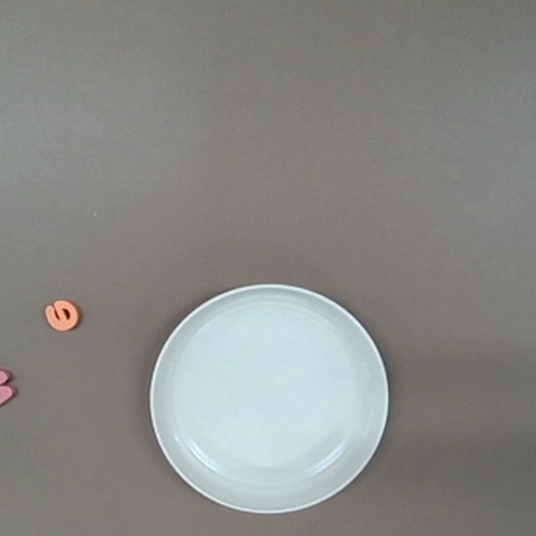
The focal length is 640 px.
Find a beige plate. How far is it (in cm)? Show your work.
Position in the image: (268, 398)
Endpoints: (150, 399), (388, 399)
Size in pixels = 388 - 150 = 238 px
True size ~ 19.9 cm
Depth = focal length * true size / size in pixels = 640 * 19.9 / 238 = 53.5 cm
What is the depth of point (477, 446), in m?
0.563
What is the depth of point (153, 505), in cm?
57.7
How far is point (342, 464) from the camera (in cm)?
55.4
